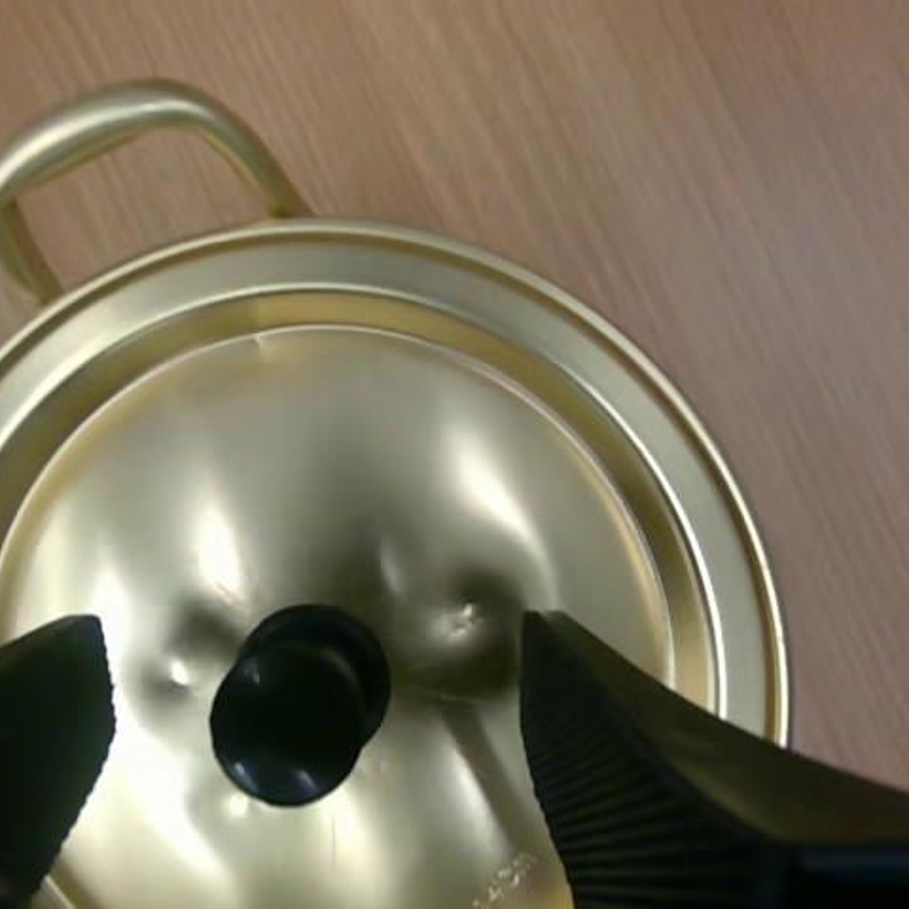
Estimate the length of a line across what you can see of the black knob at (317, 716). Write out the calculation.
Physical size ≈ 2.3 cm
Endpoints: (235, 664), (363, 745)
Apparent size = √((363 − 235)² + (745 − 664)²) = 151 px
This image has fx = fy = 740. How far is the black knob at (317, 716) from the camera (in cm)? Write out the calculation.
Distance = focal length × physical size ÷ apparent size = 740 × 2.3 ÷ 151 = 11.3 cm
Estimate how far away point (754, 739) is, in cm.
7.5
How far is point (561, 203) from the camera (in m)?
0.21
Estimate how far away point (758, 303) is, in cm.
20.2
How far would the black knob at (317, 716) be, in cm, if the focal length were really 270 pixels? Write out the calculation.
Distance = focal length × physical size ÷ apparent size = 270 × 2.3 ÷ 151 = 4.1 cm
